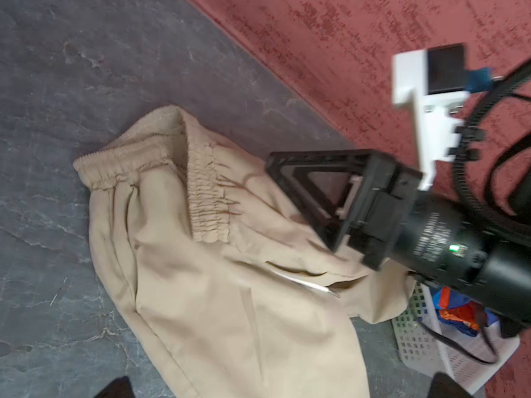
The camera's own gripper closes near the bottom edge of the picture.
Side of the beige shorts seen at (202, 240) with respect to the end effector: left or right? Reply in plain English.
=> Confirmed: left.
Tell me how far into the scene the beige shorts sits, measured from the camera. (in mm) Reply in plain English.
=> Its depth is about 332 millimetres.
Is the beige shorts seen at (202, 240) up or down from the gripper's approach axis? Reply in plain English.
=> It's down in the gripper's frame.
